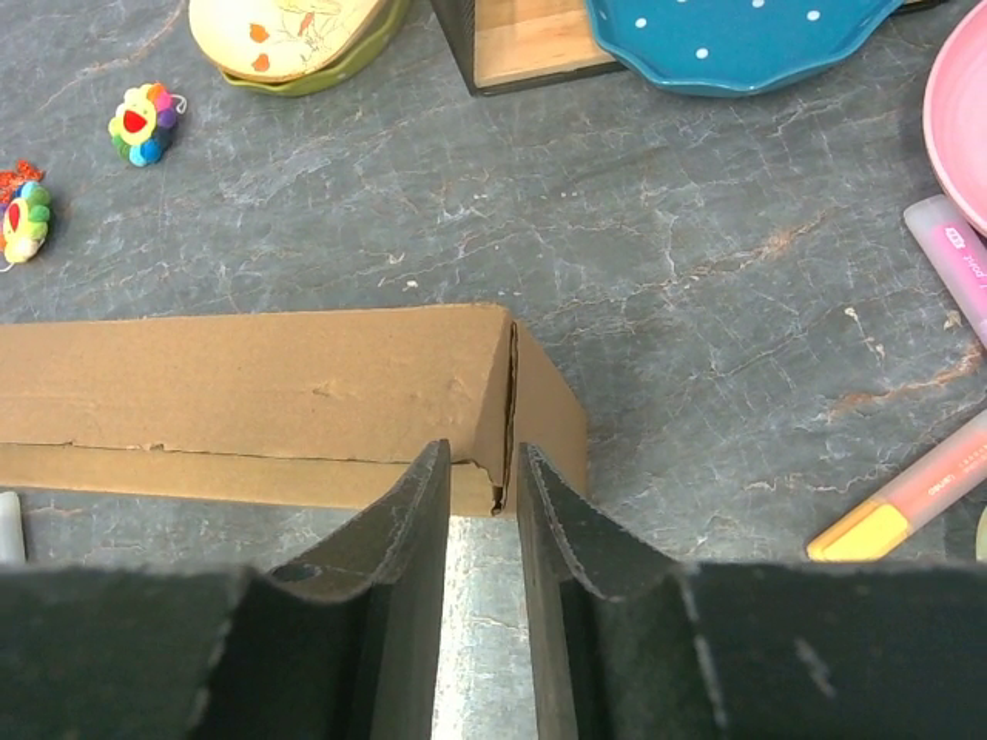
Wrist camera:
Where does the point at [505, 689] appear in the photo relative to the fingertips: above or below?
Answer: The point at [505, 689] appears below the fingertips in the photo.
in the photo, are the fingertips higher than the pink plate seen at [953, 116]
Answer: No.
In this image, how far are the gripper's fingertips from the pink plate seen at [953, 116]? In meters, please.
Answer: Something like 0.340 meters.
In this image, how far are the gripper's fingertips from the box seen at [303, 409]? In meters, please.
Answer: Something like 0.065 meters.
